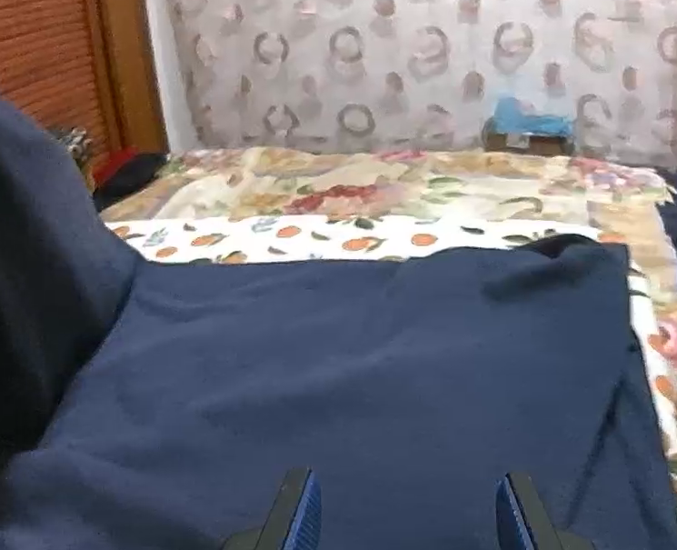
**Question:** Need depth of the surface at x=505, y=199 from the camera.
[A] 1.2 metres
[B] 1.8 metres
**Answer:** [A] 1.2 metres

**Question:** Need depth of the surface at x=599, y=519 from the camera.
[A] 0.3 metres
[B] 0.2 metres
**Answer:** [B] 0.2 metres

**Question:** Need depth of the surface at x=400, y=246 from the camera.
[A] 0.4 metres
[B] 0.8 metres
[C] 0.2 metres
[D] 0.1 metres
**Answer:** [A] 0.4 metres

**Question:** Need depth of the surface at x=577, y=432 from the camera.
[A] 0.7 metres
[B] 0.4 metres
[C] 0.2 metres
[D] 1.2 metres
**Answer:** [C] 0.2 metres

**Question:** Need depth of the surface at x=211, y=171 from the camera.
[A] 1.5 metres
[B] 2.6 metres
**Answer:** [A] 1.5 metres

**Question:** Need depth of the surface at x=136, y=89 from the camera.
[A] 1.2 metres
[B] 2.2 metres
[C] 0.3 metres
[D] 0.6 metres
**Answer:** [B] 2.2 metres

